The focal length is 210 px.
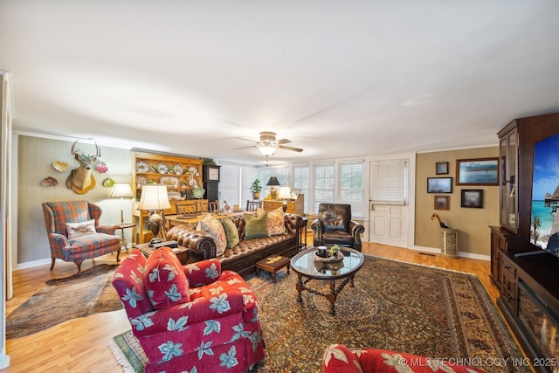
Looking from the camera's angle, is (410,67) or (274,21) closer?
(274,21)

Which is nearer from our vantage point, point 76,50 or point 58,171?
point 76,50

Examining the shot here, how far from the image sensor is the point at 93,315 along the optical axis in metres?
2.19

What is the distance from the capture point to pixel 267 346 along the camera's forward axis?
178 centimetres

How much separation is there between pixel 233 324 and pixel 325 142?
10.5 ft

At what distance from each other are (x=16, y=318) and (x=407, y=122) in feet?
16.1

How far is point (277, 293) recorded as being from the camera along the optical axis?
8.56 feet

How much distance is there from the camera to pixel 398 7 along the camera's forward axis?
3.21 feet

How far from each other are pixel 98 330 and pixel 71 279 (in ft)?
5.54

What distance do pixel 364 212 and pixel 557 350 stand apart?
4087 mm

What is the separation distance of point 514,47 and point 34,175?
6065 millimetres

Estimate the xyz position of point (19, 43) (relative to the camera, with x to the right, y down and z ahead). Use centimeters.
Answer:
(-160, -88, 127)

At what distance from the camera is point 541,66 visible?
1.45 metres

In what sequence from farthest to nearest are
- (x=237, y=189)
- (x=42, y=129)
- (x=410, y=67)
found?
1. (x=237, y=189)
2. (x=42, y=129)
3. (x=410, y=67)

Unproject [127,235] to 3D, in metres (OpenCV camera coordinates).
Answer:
(-3.38, 1.08, 4.58)

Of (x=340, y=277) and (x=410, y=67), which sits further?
(x=340, y=277)

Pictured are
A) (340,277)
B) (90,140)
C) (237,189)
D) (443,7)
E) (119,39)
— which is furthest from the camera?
(237,189)

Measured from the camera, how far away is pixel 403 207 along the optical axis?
4863mm

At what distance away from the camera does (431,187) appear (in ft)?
14.8

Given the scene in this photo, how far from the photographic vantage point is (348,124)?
2744mm

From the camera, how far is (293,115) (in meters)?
2.43

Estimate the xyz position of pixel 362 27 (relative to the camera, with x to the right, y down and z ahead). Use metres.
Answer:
(0.44, -0.85, 1.10)

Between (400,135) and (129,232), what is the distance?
5.77m
